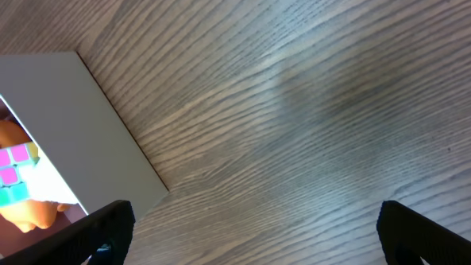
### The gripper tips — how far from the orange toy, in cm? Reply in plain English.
The gap is 32.6 cm.

